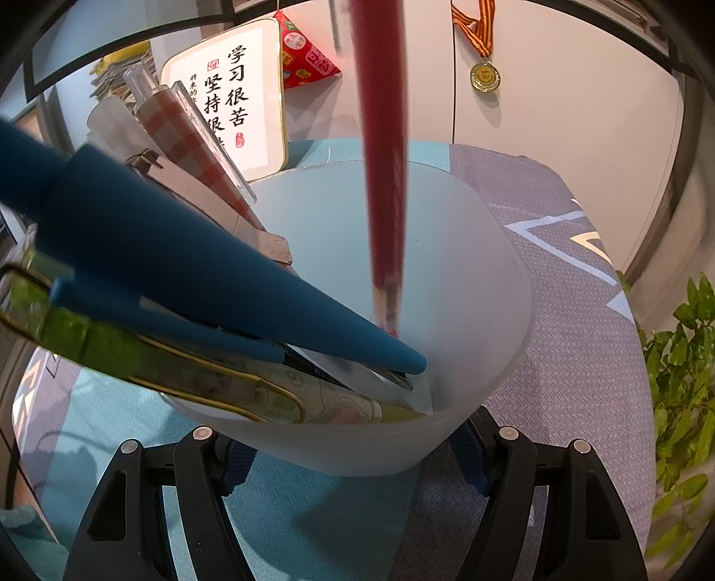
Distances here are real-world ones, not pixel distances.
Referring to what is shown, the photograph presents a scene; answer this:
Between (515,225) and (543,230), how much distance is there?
0.088 ft

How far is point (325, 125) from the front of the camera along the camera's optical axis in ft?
1.738

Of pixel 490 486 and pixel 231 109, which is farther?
pixel 231 109

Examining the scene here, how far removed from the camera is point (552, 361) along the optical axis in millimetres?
120

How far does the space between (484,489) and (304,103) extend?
0.688 m

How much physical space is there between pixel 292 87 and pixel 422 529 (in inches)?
27.83

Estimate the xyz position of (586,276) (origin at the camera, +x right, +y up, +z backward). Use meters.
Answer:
(0.175, 0.022, -0.154)

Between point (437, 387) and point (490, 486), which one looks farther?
point (437, 387)

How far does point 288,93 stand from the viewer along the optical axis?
478mm

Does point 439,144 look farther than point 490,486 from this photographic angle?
Yes

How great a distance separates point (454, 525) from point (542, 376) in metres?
0.085

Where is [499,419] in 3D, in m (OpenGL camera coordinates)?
(0.067, -0.053, -0.107)

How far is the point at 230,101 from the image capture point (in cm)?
24.6

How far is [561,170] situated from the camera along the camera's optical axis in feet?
1.311

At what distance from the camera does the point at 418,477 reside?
95 millimetres

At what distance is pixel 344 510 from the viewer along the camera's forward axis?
8.9 centimetres

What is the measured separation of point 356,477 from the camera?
0.321ft

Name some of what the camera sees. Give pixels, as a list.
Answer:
- red checked pen [188,139]
- blue pen [215,268]
- gold clip [157,362]
- frosted white cup [483,286]
